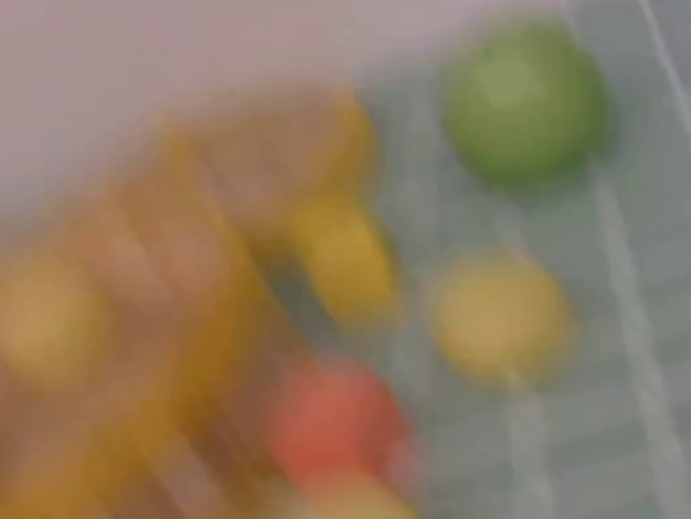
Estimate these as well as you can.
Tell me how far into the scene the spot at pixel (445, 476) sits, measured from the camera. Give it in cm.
34.9 centimeters
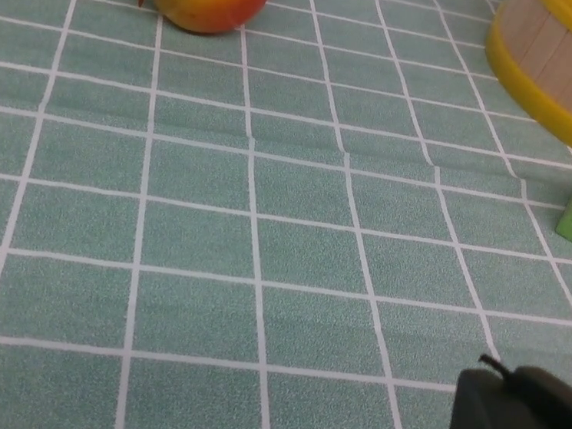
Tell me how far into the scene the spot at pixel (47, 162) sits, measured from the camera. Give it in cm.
28.5 centimeters
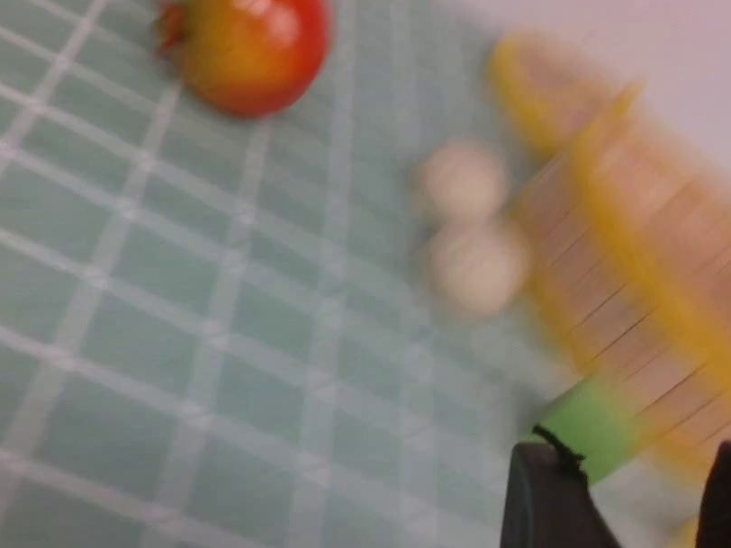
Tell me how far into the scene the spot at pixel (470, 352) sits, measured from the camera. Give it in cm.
34.8 centimeters
